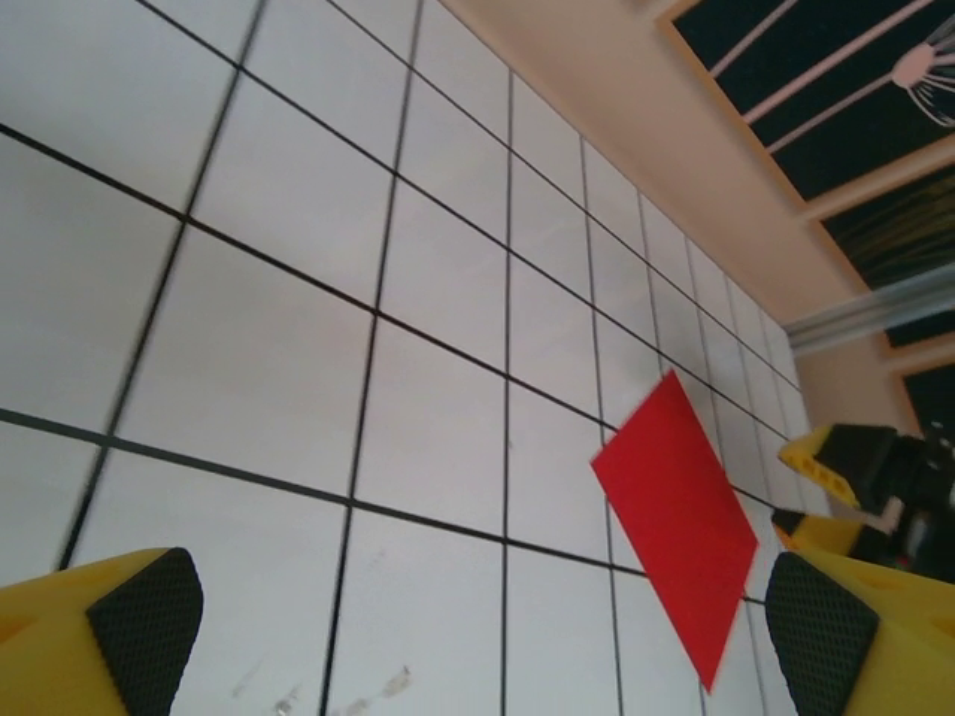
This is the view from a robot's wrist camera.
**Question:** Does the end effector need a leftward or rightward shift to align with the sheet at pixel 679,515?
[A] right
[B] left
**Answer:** A

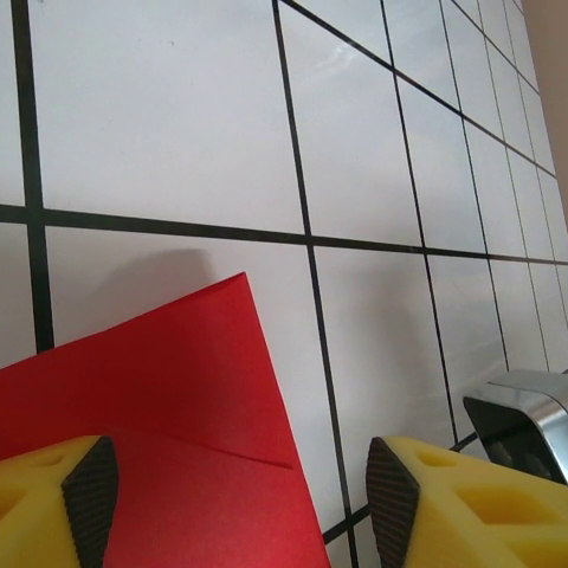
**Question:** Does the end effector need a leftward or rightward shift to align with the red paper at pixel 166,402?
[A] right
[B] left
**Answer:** B

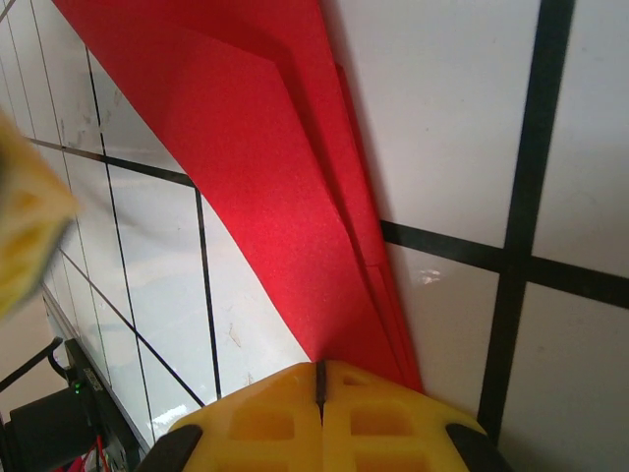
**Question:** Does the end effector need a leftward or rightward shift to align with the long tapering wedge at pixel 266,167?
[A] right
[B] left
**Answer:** B

